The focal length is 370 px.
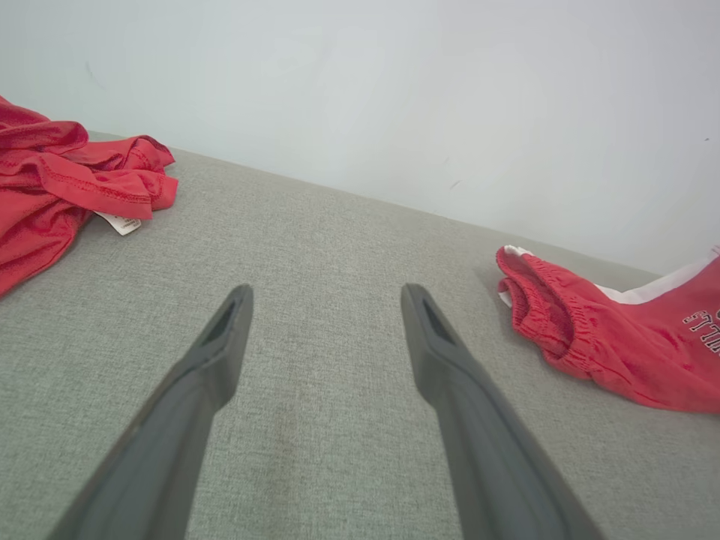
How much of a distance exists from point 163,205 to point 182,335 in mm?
143

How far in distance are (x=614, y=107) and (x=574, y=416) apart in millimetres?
552

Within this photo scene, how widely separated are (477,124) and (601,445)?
1.609 ft

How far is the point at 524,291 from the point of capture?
1.024 ft

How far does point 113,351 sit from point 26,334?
0.049 meters

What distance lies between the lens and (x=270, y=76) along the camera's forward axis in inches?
20.69

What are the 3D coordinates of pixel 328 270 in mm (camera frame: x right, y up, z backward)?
(-26, -1, -299)

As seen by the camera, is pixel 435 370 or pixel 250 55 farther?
pixel 250 55

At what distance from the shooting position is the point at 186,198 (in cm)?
32.6

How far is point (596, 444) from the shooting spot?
0.828 feet

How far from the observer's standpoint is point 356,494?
6.99 inches

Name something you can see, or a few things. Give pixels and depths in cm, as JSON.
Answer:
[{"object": "shorts", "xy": [652, 353], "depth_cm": 27.8}]

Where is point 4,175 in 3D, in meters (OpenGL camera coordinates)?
(-0.223, 0.061, -0.203)

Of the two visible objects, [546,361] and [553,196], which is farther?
[553,196]

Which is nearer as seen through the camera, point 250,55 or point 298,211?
point 298,211

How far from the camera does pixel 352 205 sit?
17.03 inches

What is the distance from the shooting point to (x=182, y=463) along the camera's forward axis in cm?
5.9

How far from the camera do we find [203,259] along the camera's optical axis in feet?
0.863
